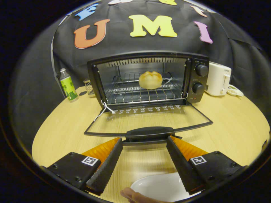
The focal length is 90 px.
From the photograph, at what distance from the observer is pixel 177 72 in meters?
0.267

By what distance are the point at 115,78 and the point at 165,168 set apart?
1.256 feet

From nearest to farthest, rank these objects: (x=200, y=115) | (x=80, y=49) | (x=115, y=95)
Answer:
(x=200, y=115)
(x=115, y=95)
(x=80, y=49)

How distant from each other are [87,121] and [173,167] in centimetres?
28.2

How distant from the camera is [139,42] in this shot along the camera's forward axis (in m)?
0.491

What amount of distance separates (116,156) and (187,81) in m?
0.256

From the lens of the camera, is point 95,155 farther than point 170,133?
No

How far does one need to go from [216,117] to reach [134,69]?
0.425 metres

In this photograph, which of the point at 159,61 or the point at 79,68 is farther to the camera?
the point at 79,68

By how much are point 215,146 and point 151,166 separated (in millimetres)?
157

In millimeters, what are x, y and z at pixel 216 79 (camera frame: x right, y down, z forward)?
(321, -108, 245)

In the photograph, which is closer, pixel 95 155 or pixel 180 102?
pixel 95 155

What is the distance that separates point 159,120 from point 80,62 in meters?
0.709

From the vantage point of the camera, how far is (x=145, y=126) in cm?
23.2

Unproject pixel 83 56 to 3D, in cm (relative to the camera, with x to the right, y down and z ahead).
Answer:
(-40.3, -38.5, 52.0)

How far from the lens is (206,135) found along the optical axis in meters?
0.158

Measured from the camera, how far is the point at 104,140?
0.195 meters

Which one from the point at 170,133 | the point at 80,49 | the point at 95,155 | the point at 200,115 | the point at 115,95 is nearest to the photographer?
the point at 95,155

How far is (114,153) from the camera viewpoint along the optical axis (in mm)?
97

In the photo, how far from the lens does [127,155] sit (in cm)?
15.4

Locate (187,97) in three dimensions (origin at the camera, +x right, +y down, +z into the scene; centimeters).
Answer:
(15.5, -1.7, 24.1)

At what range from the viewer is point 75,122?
26.4 centimetres

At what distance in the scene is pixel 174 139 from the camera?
0.119 meters
